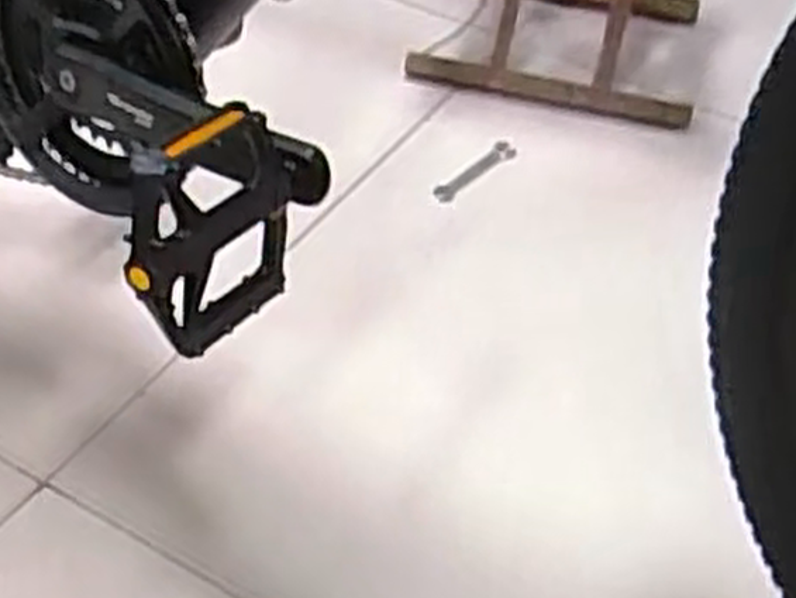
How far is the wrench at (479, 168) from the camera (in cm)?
112.2
